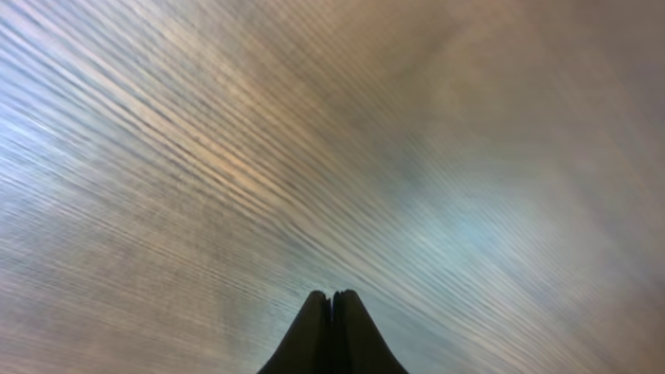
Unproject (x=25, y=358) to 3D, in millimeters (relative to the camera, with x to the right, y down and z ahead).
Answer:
(-126, 70, 142)

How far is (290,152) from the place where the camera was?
126 millimetres

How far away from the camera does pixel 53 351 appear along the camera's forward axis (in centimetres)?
14.3

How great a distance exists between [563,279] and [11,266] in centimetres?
25.8

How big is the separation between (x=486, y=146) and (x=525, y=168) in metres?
0.03

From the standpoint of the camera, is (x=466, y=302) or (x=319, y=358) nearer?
(x=319, y=358)

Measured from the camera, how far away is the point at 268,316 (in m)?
0.16

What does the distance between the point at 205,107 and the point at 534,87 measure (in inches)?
4.92

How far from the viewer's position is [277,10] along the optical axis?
105mm

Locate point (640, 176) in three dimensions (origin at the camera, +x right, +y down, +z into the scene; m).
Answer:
(0.155, -0.005, 0.170)

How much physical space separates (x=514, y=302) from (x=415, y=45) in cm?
15.5

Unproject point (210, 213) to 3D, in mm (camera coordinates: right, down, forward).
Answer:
(-46, 10, 130)

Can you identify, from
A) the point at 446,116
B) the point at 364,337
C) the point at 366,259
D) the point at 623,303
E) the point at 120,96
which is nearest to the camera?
the point at 364,337

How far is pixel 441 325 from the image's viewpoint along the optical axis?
188 mm

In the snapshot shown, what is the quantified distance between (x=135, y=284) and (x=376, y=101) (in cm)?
11.8

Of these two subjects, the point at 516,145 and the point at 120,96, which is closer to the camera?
the point at 120,96

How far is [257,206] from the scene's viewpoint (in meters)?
0.13

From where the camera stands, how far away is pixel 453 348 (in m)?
0.20

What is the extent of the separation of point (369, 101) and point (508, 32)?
0.06m

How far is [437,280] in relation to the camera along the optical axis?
0.17 meters

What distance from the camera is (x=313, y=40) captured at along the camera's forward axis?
0.365 ft

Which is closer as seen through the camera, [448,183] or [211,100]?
[211,100]

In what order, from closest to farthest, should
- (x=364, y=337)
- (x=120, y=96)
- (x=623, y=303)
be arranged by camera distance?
(x=364, y=337) → (x=120, y=96) → (x=623, y=303)
